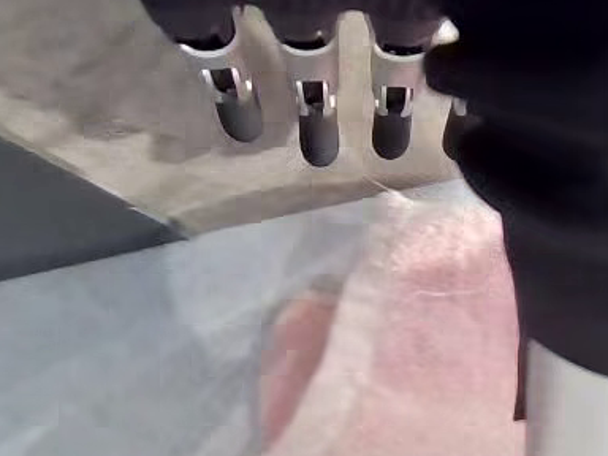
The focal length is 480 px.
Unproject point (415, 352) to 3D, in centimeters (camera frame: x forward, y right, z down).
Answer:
(20.8, 4.9, 5.5)

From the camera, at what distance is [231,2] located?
8.5 cm

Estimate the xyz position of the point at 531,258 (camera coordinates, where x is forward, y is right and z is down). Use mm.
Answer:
(64, 32, 4)

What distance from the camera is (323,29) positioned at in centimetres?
11.3

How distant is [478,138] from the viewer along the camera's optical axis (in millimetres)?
66

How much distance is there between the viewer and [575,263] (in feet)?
0.188

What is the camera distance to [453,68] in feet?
0.204

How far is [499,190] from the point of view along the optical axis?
0.207 feet

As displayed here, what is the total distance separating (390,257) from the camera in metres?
0.226

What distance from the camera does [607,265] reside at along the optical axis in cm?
5.4

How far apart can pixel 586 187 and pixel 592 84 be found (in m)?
0.013

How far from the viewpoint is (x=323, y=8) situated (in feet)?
0.269

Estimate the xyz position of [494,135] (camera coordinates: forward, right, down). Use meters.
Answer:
(0.062, 0.026, -0.013)

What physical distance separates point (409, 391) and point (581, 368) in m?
0.146
